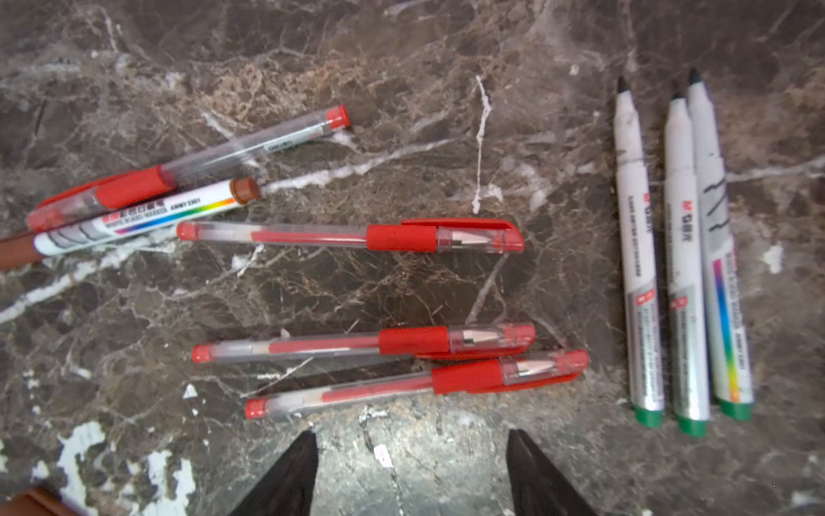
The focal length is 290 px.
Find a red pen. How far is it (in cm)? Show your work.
Pixel: (542, 368)
Edge pixels: (245, 414), (588, 361)
Size in pixels = √((588 − 245)² + (414 − 361)²) = 347 px
Real size ≈ 15.1 cm
Depth = focal length × real size ÷ size in pixels = 290 × 15.1 ÷ 347 = 12.6 cm
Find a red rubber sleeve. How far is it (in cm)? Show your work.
Pixel: (405, 341)
Edge pixels: (378, 343), (448, 339)
Size in pixels = √((448 − 378)² + (343 − 339)²) = 70 px
Real size ≈ 3.0 cm
Depth = focal length × real size ÷ size in pixels = 290 × 3.0 ÷ 70 = 12.4 cm
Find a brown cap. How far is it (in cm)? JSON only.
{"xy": [245, 188], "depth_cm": 12.4}
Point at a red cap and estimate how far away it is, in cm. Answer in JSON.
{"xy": [256, 405], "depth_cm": 13.0}
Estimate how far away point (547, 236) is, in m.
0.127
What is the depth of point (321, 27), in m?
0.128
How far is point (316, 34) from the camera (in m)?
0.128
